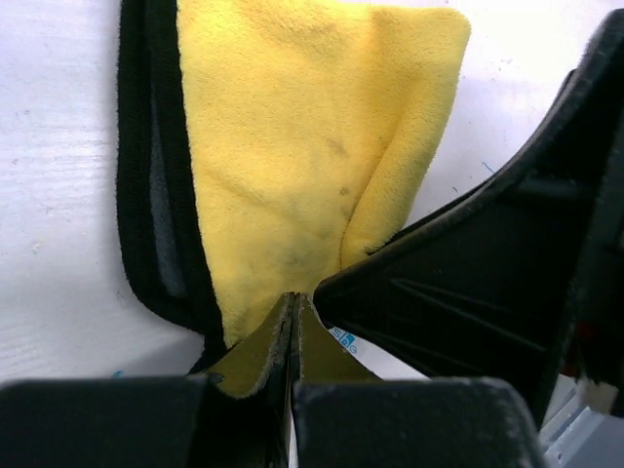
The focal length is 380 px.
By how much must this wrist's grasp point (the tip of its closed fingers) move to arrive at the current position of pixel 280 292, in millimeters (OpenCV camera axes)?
(-7, -2, 7)

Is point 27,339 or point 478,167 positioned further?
point 478,167

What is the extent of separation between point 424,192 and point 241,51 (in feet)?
0.423

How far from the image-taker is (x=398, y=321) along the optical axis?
0.122 meters

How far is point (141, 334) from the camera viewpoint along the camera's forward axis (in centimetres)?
13.7

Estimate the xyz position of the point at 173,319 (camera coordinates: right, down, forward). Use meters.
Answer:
(-0.052, 0.029, 0.135)

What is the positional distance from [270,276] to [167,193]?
1.97 inches

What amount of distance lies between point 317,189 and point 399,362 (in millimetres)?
109

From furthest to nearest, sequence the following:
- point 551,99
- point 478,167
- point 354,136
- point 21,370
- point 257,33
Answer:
point 551,99, point 478,167, point 354,136, point 257,33, point 21,370

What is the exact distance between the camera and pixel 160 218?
134 millimetres

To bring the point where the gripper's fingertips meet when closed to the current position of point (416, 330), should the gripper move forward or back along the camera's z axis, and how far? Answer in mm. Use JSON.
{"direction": "back", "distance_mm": 29}

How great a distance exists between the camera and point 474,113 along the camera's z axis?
0.254 meters

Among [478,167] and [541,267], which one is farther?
[478,167]

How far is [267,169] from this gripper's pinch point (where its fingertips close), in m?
0.054

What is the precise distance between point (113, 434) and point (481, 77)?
0.291 m

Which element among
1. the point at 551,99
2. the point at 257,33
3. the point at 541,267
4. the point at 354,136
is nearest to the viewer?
the point at 541,267

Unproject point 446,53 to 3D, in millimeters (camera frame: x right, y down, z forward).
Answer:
(54, -77, 158)

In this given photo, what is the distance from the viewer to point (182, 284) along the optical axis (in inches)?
5.38

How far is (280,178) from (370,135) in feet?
0.173

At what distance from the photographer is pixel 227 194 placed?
5.69 inches

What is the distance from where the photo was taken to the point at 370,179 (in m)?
0.183

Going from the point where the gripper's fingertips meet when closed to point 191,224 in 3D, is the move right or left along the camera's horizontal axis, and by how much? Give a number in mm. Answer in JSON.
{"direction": "left", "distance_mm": 37}

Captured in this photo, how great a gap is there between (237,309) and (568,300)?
105mm

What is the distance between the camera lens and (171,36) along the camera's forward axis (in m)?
0.131

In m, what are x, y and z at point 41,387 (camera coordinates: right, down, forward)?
(-0.024, 0.013, 0.033)

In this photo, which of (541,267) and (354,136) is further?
(354,136)

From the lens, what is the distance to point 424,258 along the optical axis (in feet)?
0.368
